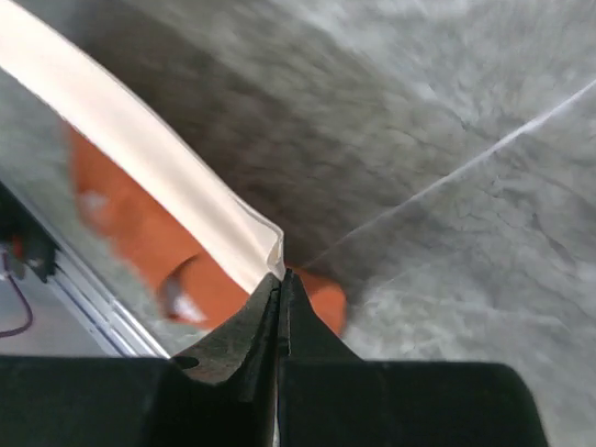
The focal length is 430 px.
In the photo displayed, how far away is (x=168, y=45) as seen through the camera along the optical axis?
0.284 m

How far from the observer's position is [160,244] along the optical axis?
0.306 metres

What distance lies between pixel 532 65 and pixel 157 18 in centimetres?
22.7

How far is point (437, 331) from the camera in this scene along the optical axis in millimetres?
237

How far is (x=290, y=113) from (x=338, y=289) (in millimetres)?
107

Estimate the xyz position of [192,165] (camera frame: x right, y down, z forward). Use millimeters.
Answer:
(-43, -24, 178)

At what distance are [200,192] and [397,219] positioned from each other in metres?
0.106

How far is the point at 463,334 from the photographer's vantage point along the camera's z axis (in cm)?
22.8

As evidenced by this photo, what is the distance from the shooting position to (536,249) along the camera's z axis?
0.636 ft

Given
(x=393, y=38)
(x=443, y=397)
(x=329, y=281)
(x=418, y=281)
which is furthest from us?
(x=329, y=281)

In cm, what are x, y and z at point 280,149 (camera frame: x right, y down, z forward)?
(-1.0, -4.4, 25.8)

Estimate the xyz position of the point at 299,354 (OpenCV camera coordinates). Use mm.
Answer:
(0, 24, 79)

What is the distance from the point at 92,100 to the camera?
0.624 feet

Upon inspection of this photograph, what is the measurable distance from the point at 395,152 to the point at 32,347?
0.662 metres

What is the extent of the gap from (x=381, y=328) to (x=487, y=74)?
0.151 meters

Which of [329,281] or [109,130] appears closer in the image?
[109,130]

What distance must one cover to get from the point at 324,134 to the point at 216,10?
9.9 centimetres

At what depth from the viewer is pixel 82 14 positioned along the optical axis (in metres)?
0.324

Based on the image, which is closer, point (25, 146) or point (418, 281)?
point (418, 281)

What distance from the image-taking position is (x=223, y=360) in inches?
2.94

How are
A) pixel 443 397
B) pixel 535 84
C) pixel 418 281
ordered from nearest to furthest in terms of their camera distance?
pixel 443 397 < pixel 535 84 < pixel 418 281

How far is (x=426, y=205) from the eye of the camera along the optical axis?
0.713ft

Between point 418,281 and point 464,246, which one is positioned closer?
point 464,246
